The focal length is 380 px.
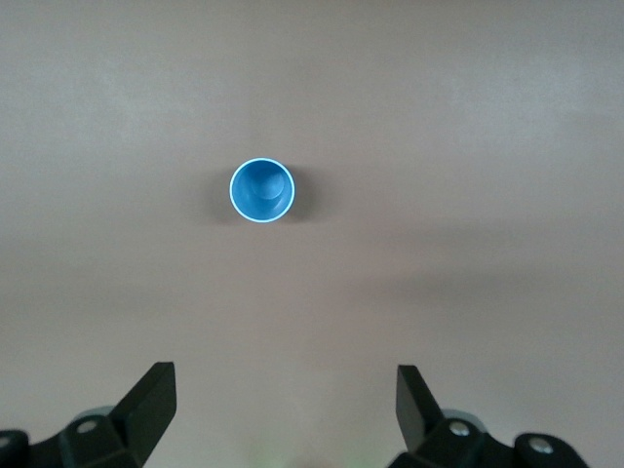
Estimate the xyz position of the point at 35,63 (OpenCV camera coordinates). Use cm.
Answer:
(-38.2, -23.5, 51.2)

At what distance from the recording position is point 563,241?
0.596m

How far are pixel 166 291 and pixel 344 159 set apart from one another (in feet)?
1.129

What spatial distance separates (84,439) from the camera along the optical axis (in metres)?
0.100

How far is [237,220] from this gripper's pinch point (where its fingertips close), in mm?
430

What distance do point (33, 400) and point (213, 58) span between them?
627 millimetres

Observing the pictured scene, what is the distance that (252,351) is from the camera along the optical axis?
2.036 ft

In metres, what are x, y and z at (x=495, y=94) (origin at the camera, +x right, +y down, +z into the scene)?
(0.263, -0.205, 0.542)

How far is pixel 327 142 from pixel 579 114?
376 mm

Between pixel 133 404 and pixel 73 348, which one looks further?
pixel 73 348

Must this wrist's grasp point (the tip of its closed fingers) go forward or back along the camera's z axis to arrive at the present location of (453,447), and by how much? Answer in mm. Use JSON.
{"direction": "back", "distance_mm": 67}

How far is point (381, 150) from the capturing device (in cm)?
55.6

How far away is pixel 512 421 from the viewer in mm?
669

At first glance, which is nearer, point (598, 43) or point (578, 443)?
point (598, 43)

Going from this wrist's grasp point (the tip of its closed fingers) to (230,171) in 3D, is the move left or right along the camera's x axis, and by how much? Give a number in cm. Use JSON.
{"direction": "left", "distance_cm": 11.3}

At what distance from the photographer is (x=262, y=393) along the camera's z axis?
2.095ft

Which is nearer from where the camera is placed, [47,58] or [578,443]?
[47,58]

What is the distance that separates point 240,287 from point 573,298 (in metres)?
0.547

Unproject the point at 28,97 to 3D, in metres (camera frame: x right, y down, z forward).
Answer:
(-0.399, -0.193, 0.522)

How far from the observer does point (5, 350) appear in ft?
1.987

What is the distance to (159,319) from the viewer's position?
60.3 centimetres

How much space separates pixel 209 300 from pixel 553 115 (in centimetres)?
59.2

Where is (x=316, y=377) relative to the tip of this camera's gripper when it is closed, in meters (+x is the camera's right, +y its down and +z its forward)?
(0.014, 0.180, 0.471)

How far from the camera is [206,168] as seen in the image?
553mm

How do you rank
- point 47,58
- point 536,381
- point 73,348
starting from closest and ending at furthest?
point 47,58 → point 73,348 → point 536,381

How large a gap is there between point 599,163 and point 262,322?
0.576 metres

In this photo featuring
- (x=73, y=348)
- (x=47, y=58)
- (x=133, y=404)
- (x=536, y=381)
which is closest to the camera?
(x=133, y=404)
